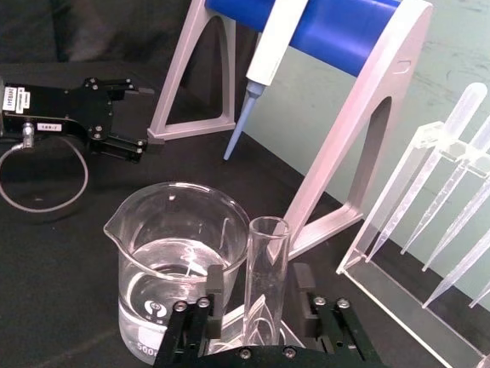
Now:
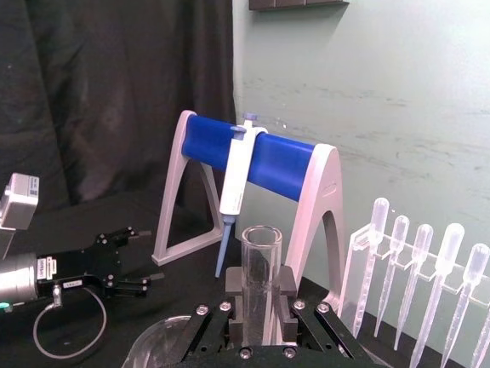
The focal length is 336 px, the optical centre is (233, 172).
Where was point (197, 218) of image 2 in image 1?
[203, 104]
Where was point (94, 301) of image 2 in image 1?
[74, 158]
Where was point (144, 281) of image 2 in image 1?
[139, 143]
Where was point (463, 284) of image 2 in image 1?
out of view
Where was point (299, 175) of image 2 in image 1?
[367, 42]
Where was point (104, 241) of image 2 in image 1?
[94, 87]
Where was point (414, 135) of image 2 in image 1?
[479, 52]
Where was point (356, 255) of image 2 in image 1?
[416, 153]
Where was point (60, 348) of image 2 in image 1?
[30, 203]
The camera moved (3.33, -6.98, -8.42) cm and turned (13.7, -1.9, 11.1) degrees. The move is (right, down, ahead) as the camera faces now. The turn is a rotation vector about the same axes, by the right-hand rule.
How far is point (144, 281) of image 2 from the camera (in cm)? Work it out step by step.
Same point in image 1: (139, 143)
Lens distortion: small
Without the rotation = (139, 143) rotated by (-13.7, 1.9, -11.1) degrees = (154, 241)
Parallax in y = 241 − 281 = -40 px
Pixels from centre = 241 − 172 = 69 px
Depth = (focal length × move down − pixels from centre × move ahead) ÷ parallax = (336 × (-6.98) − 69 × (-8.42)) ÷ (-40) = (-2345.28 − (-580.98)) ÷ (-40) = -1764.3 ÷ (-40) = 44.1 cm
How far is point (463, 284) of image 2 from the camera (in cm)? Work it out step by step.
Same point in image 1: out of view, so can't triangulate
Depth ≈ 30.1 cm
